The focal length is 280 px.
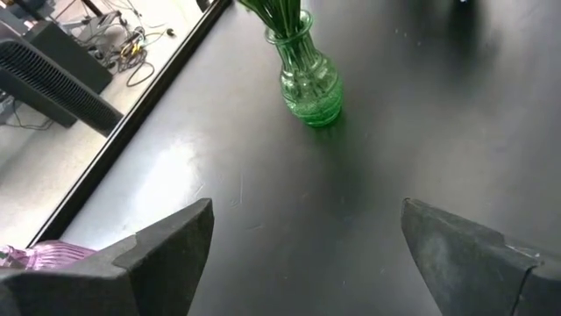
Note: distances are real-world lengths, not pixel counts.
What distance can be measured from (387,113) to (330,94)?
7.7cm

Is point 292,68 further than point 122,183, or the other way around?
point 122,183

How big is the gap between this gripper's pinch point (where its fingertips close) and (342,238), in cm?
19.1

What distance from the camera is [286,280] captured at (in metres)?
0.284

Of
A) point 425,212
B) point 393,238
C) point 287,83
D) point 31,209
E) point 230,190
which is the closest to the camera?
point 425,212

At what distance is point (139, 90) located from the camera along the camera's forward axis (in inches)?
88.24

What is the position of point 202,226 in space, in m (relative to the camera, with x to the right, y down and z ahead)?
(-0.026, 0.022, 0.093)

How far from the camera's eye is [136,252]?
0.064 m

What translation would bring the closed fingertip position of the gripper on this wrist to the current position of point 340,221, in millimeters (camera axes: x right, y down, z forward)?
(50, 44, 185)

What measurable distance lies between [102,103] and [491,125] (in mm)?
1468

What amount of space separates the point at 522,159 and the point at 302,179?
0.215 metres

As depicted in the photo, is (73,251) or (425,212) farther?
(73,251)

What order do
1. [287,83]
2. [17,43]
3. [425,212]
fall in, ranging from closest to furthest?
1. [425,212]
2. [287,83]
3. [17,43]

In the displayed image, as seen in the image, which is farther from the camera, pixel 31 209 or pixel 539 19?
pixel 31 209

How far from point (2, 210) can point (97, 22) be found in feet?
6.720

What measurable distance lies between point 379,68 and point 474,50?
0.110m

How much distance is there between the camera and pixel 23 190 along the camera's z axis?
2.136 metres

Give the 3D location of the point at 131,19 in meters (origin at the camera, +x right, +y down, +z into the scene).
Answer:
(-1.621, -1.502, 2.998)

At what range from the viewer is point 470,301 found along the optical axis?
2.87 inches

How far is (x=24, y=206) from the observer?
2027mm

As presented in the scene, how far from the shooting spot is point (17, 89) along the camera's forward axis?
202.0cm

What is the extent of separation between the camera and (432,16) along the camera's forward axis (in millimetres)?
394

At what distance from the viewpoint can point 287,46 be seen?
0.277 meters

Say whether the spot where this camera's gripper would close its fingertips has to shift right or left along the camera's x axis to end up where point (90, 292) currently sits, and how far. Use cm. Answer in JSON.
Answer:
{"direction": "left", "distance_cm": 4.2}

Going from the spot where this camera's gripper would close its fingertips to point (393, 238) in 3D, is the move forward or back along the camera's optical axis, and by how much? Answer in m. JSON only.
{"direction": "forward", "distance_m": 0.158}

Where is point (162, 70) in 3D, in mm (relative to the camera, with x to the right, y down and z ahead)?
(-238, -178, 558)

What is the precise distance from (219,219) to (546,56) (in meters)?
0.410
